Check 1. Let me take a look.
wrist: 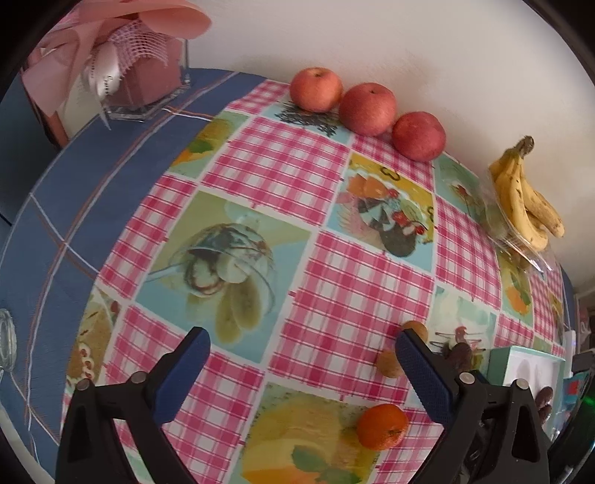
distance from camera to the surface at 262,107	24.7cm
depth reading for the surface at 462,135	26.0cm
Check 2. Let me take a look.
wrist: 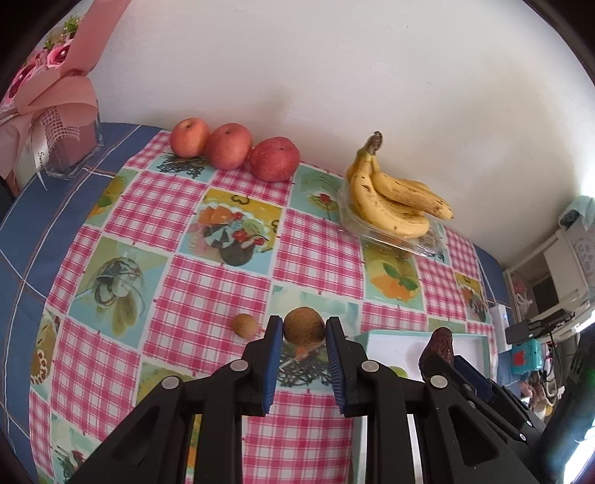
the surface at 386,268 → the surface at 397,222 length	7.5cm
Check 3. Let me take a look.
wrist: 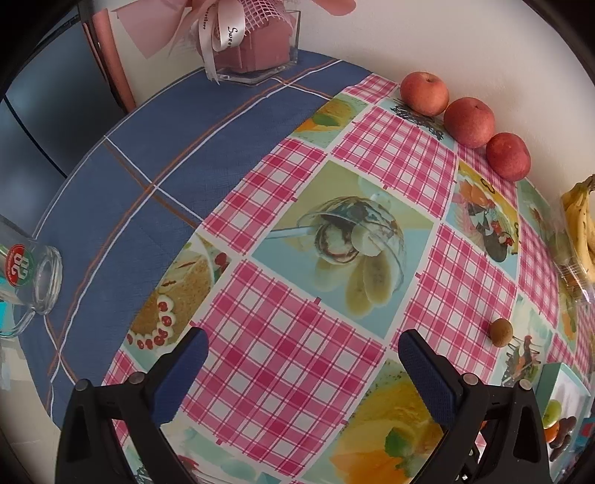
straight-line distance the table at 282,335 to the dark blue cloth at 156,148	24.0cm
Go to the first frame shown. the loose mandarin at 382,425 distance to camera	12.0cm
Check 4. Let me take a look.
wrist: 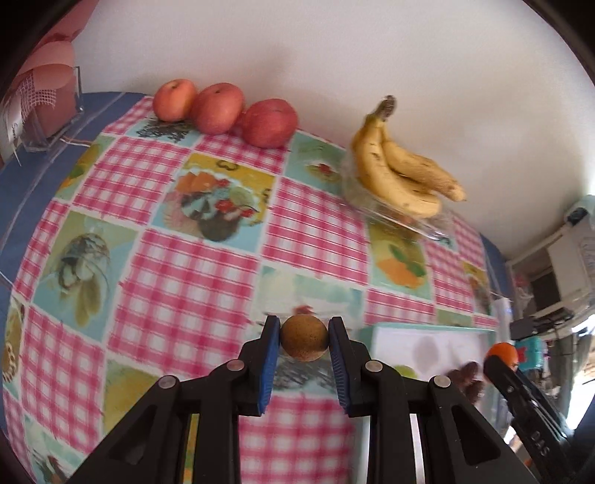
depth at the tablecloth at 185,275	18.7cm
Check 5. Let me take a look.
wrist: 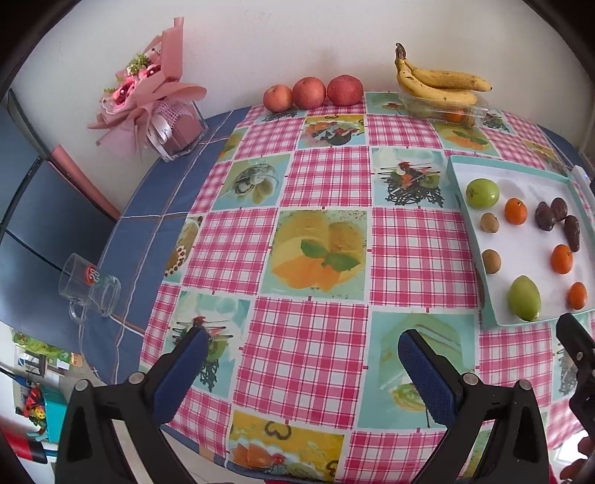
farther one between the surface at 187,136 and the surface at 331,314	the surface at 187,136
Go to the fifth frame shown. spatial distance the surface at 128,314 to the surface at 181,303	12.8cm
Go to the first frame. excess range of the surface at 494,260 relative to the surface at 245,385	8.6cm
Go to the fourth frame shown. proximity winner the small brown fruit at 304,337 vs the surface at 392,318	the small brown fruit at 304,337
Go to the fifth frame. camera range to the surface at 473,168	24.1cm
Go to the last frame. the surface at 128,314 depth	29.0cm
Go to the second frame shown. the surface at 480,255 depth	49.2cm
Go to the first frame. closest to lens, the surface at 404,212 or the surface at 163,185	the surface at 163,185
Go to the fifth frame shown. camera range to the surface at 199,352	9.1cm
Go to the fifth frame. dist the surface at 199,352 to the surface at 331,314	15.1cm
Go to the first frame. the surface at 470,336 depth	18.4cm
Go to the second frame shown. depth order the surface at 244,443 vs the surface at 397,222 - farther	the surface at 397,222
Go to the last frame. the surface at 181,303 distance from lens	27.2cm
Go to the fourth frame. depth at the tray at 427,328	23.5cm
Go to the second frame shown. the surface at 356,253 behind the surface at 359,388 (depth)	26.2cm
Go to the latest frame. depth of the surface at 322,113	39.8cm
